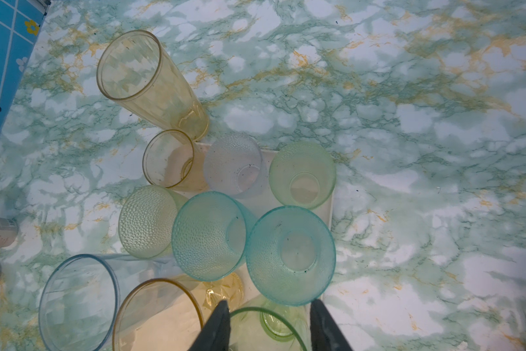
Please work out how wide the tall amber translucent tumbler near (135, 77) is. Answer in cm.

About 7.3 cm.

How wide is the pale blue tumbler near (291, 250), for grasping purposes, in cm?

About 7.8 cm.

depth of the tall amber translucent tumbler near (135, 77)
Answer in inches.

About 11.0 in.

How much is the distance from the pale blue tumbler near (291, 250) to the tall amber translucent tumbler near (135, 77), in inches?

About 11.0 in.

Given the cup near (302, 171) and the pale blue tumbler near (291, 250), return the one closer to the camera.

The pale blue tumbler.

